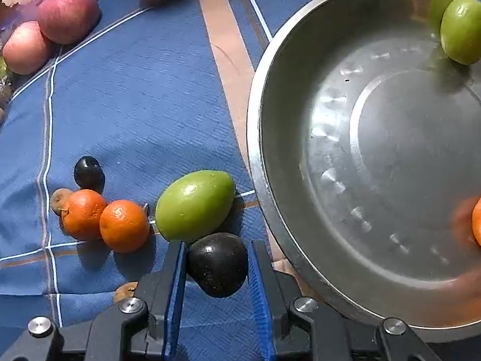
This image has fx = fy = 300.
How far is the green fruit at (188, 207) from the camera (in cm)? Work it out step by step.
Physical size ~ 5.3 cm
Edge pixels: (156, 224), (234, 185)
Apparent size = sqrt((234 - 156)**2 + (224 - 185)**2) = 87 px
Distance = focal length * physical size / apparent size = 300 * 5.3 / 87 = 18.3 cm
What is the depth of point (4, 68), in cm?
33.8
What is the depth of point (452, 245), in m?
0.135
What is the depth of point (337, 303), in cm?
12.7
